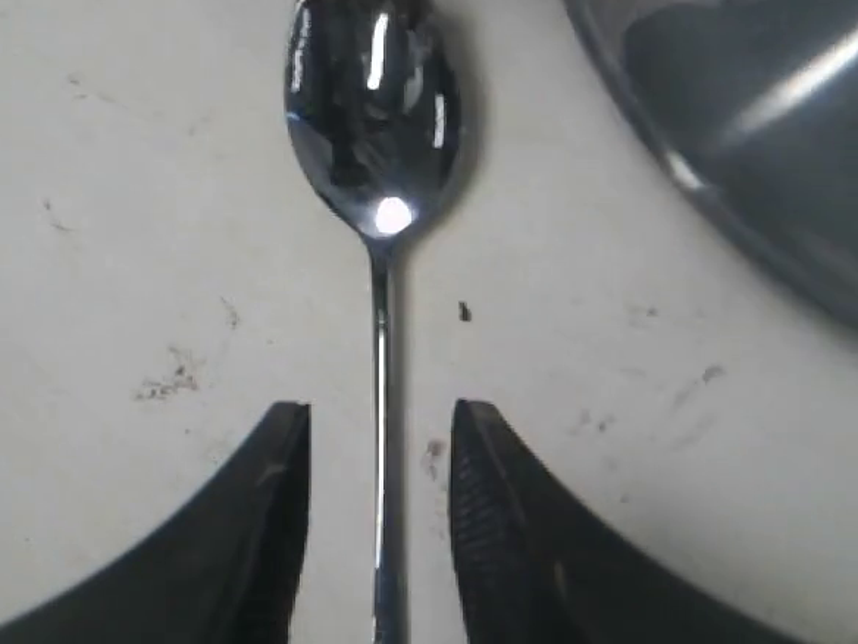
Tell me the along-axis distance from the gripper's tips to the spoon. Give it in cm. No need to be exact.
5
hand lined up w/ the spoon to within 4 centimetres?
Nope.
